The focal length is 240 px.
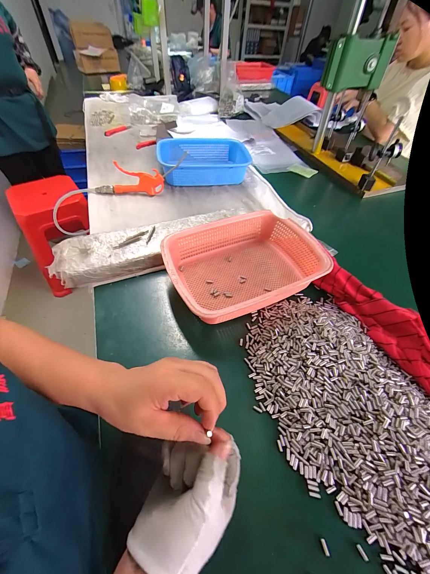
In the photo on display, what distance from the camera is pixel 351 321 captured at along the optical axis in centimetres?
44.5

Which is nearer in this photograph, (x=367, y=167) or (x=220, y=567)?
(x=220, y=567)

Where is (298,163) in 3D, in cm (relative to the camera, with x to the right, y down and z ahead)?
(31.6, -46.9, 90.6)

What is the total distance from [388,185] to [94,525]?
104.2 centimetres

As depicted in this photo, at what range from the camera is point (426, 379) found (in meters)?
0.361

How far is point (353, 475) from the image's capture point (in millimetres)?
294

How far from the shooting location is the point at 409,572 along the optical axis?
253 mm

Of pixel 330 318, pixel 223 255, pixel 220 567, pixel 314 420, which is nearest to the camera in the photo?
pixel 220 567

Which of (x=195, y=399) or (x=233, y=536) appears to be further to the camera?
(x=233, y=536)

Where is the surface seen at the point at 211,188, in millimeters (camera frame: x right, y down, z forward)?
(-11, -313, 758)

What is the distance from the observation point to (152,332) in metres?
0.417

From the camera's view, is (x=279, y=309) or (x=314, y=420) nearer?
(x=314, y=420)

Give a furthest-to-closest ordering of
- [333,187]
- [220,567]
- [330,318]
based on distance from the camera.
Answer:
[333,187] > [330,318] > [220,567]

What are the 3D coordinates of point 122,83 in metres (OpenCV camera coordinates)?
(-0.536, -1.182, 1.391)

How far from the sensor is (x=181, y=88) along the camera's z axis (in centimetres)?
129.7

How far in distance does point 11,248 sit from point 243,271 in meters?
1.529

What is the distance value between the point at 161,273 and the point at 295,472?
0.401m

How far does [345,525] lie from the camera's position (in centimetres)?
27.5

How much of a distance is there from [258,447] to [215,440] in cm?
12.3

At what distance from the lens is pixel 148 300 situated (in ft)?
1.524

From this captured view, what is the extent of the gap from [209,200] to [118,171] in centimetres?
31.3

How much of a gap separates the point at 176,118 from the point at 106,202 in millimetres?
656

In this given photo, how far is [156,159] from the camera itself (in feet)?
2.693
